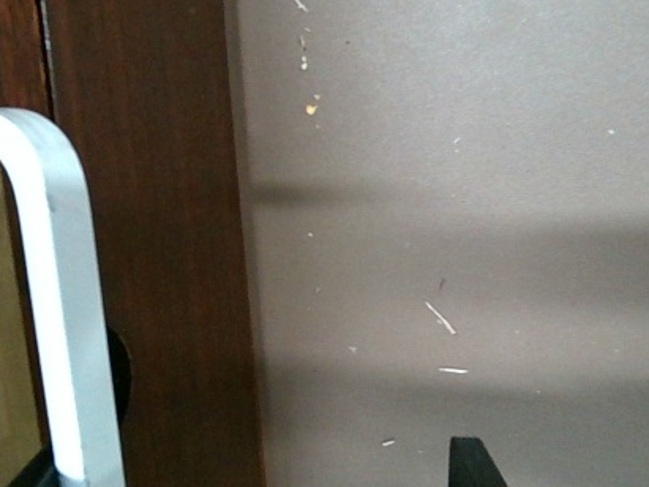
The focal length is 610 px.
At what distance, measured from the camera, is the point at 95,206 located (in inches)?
7.01

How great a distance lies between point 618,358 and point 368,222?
0.355ft

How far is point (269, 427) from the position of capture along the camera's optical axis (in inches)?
11.62

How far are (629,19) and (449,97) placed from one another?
0.214 feet

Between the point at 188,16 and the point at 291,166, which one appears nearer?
the point at 188,16

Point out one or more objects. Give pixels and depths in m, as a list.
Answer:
- handle (59, 310): 0.120 m

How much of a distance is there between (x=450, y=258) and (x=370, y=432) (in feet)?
0.292

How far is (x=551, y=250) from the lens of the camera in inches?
9.19

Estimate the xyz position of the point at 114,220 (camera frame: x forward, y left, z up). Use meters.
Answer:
(0.186, 0.064, 0.007)

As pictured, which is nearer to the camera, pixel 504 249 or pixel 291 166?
pixel 504 249

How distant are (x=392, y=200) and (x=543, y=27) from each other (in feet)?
0.278

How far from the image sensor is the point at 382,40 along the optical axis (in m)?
0.237

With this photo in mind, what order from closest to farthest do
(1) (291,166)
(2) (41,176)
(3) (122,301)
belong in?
1. (2) (41,176)
2. (3) (122,301)
3. (1) (291,166)

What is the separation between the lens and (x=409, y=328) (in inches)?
10.23

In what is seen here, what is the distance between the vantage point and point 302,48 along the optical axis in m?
0.248

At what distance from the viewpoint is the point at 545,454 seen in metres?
0.252

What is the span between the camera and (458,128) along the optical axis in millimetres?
235

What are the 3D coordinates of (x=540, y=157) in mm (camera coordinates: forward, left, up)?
(227, -80, 32)
